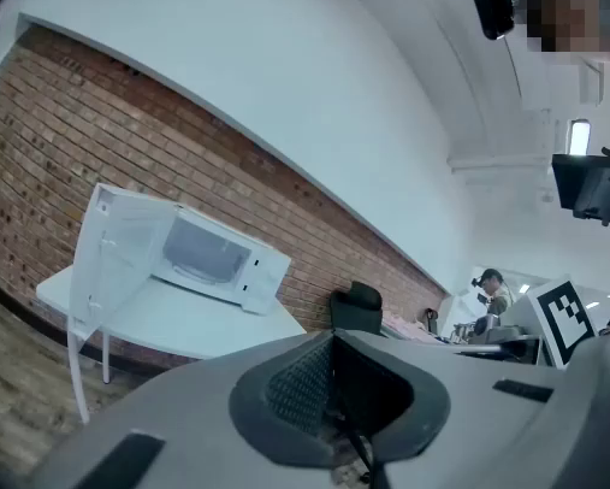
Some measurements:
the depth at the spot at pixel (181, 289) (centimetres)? The depth is 57.9 centimetres.
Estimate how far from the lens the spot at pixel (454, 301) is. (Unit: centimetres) Roughly 245.3 centimetres from the viewpoint.
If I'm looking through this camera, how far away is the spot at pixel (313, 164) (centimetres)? Maybe 92.0 centimetres.
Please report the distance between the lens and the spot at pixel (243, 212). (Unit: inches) The spot at pixel (243, 212) sits about 37.2 inches away.
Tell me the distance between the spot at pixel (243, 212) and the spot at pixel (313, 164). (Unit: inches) Roughly 17.7 inches in a straight line.
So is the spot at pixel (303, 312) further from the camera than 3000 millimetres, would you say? no
